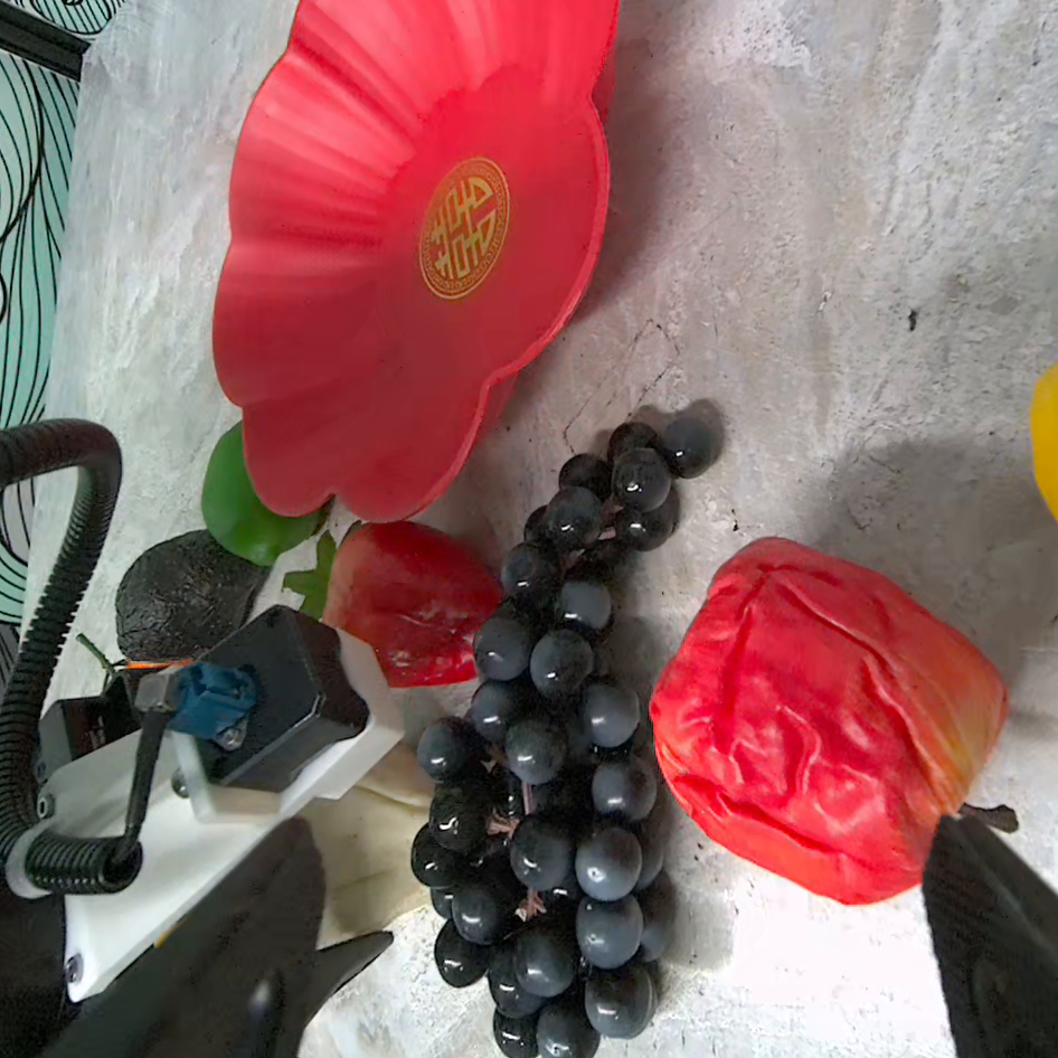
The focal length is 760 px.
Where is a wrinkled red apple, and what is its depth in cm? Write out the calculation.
Location: (818, 720)
Edges: (747, 859), (897, 584)
Size in pixels = √((897 − 747)² + (859 − 584)²) = 313 px
True size ≈ 6.2 cm
Distance = focal length × true size / size in pixels = 760 × 6.2 / 313 = 15.1 cm
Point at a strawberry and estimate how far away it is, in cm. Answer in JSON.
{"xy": [413, 600], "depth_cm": 26.6}
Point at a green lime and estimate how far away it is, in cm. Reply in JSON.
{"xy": [242, 513], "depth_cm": 34.5}
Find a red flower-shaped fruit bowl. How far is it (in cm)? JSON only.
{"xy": [402, 175], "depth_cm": 36.8}
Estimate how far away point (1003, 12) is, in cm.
20.3
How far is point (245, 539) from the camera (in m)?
0.348
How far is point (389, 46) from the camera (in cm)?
34.9
